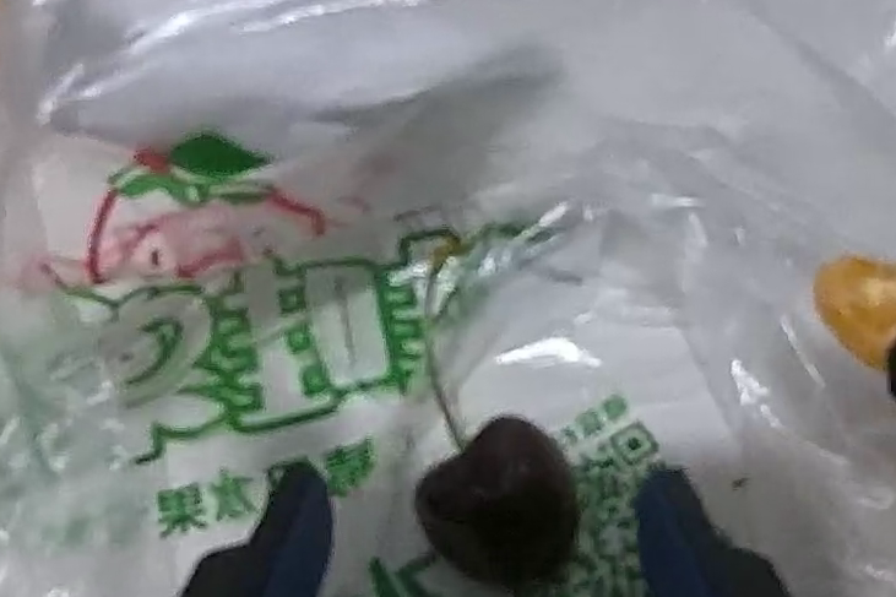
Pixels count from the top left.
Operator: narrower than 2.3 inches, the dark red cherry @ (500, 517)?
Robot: yes
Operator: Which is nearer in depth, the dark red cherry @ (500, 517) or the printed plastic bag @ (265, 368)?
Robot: the dark red cherry
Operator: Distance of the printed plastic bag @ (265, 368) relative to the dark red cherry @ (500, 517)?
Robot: 2.8 inches
